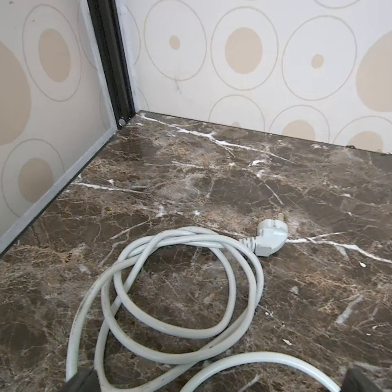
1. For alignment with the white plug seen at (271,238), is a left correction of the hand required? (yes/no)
No.
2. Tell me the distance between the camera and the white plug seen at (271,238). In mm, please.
Around 276 mm.
